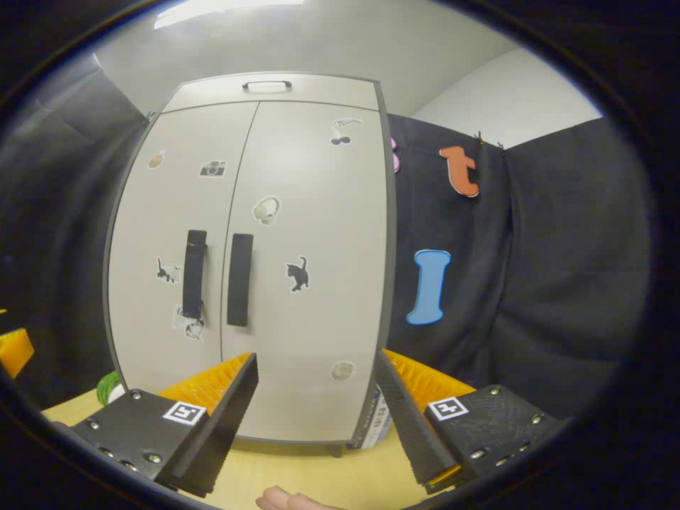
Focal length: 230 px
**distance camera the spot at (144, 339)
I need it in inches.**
~11.0 inches.

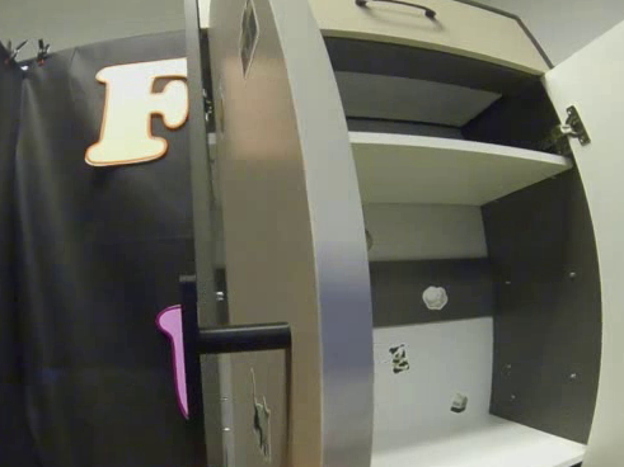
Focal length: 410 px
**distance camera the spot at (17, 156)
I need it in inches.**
~8.6 inches.

